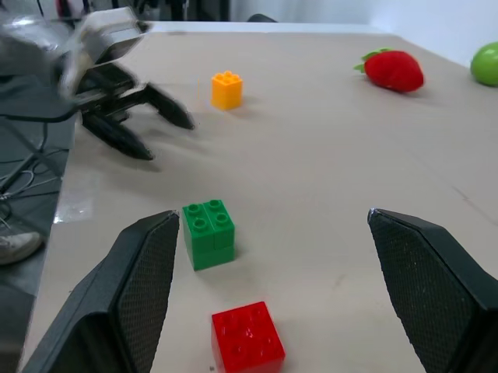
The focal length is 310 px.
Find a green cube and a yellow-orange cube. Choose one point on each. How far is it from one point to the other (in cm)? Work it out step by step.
Green cube: pixel (208, 234), depth ≈ 20.0 cm
Yellow-orange cube: pixel (227, 88), depth ≈ 38.8 cm
Gap across the image ≈ 15.3 cm
Depth gap = 38.8 − 20.0 = 18.8 cm
Total distance = √(gap across the image² + depth gap²) = √(15.3² + 18.8²) = 24.2 cm
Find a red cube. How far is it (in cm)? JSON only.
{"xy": [247, 339], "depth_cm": 14.9}
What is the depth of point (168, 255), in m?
0.090
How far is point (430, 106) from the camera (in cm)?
47.2
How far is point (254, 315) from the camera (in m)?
0.158
